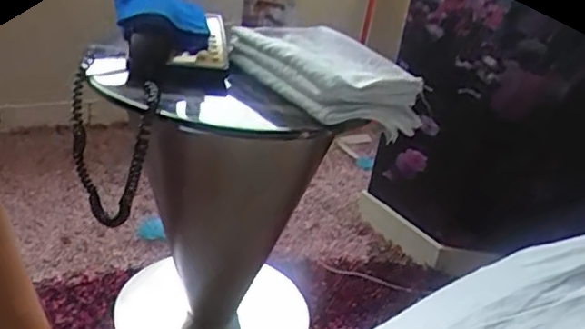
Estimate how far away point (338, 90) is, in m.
0.764
